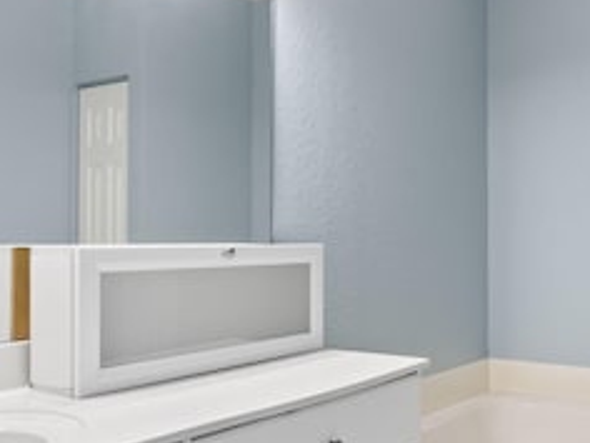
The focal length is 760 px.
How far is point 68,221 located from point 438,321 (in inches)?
59.1

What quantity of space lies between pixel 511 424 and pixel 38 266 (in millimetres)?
1909

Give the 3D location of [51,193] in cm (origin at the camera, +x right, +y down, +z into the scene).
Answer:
(-50, -6, 170)

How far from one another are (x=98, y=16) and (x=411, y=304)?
141 centimetres

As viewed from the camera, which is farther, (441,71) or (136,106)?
(441,71)

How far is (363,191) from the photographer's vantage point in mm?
2417

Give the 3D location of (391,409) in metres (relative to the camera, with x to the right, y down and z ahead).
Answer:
(0.24, 0.45, 1.80)

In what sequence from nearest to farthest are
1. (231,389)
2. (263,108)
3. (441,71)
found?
(231,389), (263,108), (441,71)

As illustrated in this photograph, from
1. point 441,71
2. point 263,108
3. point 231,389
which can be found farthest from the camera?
point 441,71

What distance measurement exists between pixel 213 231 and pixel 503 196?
1497 mm

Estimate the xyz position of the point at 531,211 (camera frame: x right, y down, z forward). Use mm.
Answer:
(966, -40, 2968)

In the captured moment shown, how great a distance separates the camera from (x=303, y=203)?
2212mm

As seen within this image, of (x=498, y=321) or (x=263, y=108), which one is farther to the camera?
(x=498, y=321)

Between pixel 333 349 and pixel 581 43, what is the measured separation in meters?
1.57

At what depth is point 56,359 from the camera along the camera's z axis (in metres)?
1.59

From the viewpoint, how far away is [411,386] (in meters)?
1.88

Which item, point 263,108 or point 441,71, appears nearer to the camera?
point 263,108

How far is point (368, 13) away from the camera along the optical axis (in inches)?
96.9

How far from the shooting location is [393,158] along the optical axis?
2.55 meters

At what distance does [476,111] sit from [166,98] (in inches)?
59.8

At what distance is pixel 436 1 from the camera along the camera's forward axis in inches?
110

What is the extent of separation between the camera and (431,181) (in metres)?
2.73

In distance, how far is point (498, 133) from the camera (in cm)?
306
